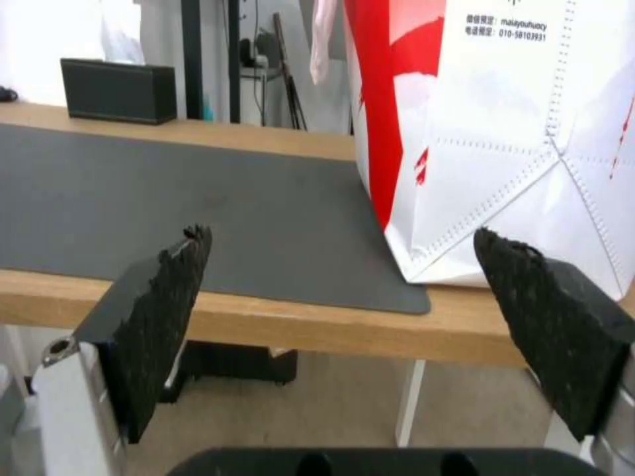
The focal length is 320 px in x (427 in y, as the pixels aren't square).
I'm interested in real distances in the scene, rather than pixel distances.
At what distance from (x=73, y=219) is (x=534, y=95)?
45.3 centimetres

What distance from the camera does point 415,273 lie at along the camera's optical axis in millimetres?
284

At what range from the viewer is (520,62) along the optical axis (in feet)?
0.768

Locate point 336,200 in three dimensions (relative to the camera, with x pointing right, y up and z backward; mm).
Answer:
(24, 42, -454)

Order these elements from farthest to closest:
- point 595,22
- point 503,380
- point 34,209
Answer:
point 503,380
point 34,209
point 595,22

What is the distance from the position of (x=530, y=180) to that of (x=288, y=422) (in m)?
1.076

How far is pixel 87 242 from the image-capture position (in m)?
0.318

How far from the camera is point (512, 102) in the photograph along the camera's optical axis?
241 mm

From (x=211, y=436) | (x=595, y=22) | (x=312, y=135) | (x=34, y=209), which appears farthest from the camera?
(x=211, y=436)

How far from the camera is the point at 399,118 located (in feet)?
0.867

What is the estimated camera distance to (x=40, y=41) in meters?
0.805

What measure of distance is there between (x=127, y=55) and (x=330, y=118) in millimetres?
2352

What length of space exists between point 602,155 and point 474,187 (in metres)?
0.097

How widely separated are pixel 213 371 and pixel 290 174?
925 mm

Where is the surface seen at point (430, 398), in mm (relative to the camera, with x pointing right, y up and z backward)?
(437, -467, -1270)

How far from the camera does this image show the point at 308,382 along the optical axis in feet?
4.258

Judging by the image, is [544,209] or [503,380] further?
[503,380]

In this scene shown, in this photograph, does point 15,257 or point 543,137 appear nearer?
point 543,137

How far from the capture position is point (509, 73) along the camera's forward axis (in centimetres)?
23.7

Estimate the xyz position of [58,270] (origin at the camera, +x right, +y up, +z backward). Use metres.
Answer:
(-0.229, -0.019, -0.281)

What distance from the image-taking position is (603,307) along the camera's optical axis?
0.276 ft

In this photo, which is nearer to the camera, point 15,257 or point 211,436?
point 15,257

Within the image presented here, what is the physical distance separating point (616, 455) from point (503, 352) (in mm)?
196
